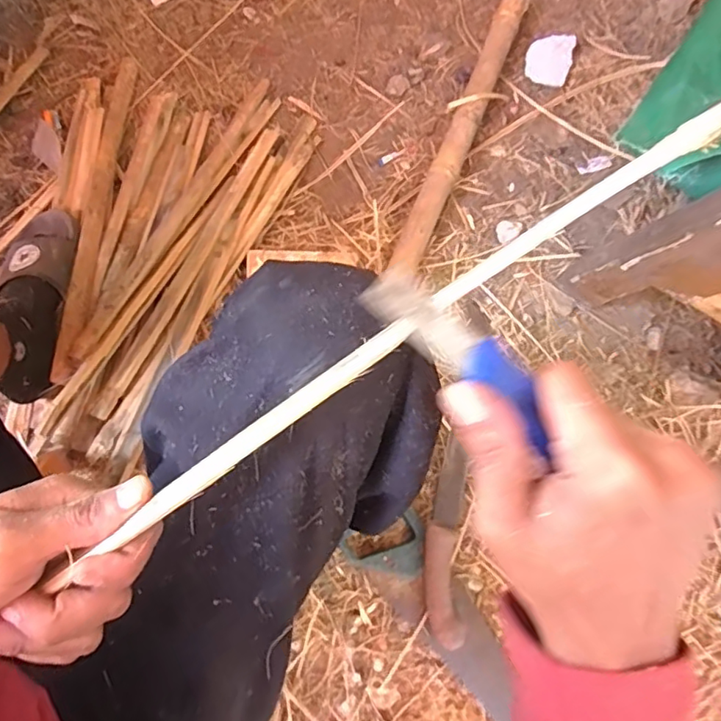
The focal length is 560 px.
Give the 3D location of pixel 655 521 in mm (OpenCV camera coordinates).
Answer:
(100, 55, 219)

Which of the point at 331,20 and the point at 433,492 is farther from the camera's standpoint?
the point at 331,20

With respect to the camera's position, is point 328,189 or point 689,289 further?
point 328,189

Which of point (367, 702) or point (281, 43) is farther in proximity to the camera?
point (281, 43)

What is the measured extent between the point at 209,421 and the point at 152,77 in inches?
29.87

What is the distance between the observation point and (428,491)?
764 mm

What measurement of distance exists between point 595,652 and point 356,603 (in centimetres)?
54.5

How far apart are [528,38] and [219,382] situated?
903mm

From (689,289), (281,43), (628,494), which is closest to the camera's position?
(628,494)

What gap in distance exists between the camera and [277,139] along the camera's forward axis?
0.812 metres

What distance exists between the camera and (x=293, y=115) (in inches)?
33.03

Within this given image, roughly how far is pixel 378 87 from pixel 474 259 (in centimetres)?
32.5

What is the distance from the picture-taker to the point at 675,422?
83.5 cm

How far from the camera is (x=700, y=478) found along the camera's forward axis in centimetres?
22.7

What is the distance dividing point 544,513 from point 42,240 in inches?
27.43

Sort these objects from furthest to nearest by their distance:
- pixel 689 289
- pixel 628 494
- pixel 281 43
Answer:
pixel 281 43 > pixel 689 289 > pixel 628 494

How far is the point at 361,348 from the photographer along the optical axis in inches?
9.65

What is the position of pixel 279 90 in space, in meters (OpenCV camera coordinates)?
(-0.131, -0.427, 0.848)

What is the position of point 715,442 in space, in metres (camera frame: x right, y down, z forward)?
(0.449, 0.101, 0.817)

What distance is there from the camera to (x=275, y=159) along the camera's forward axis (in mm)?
802

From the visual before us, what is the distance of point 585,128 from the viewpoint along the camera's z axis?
891 mm

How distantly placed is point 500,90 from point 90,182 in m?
0.638

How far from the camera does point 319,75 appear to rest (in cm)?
86.4
